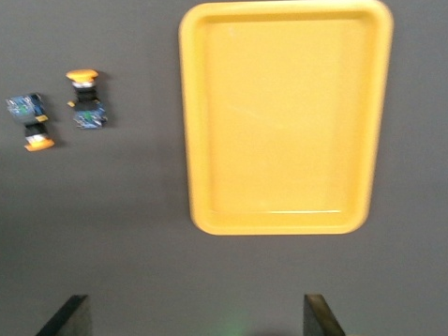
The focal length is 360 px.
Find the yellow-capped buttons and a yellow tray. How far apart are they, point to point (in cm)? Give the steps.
Yellow-capped buttons: pixel (30, 120), depth: about 53.0 cm
Yellow tray: pixel (285, 9), depth: about 44.6 cm
Offset across the image: about 37.8 cm
Depth offset = 53.0 - 44.6 = 8.4 cm
Total distance = sqrt(offset across the image^2 + depth offset^2) = sqrt(37.8^2 + 8.4^2) = 38.7 cm
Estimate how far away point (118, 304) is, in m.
0.681
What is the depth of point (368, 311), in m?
0.657
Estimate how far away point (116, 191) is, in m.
0.590
